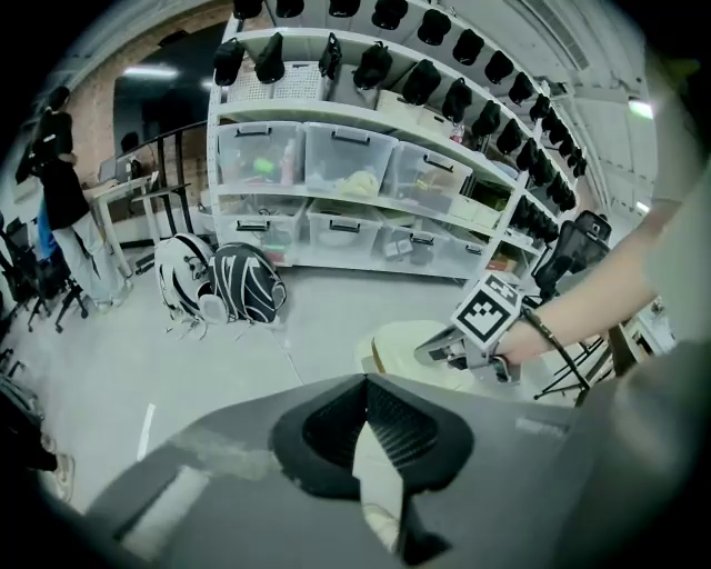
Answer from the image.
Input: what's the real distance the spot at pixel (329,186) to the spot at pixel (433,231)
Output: Roughly 76.8 cm in a straight line.
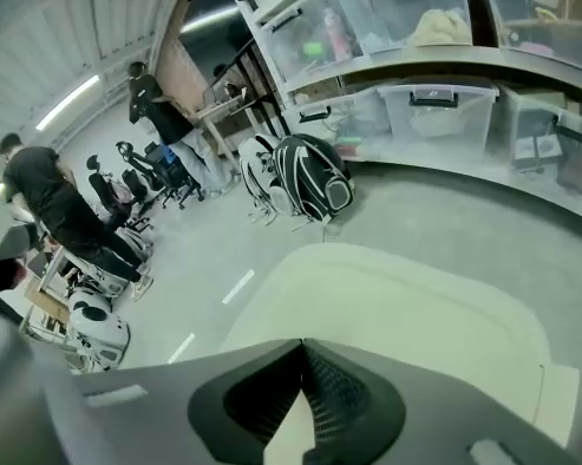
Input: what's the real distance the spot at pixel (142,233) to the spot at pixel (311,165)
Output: Roughly 307.0 cm in a straight line.
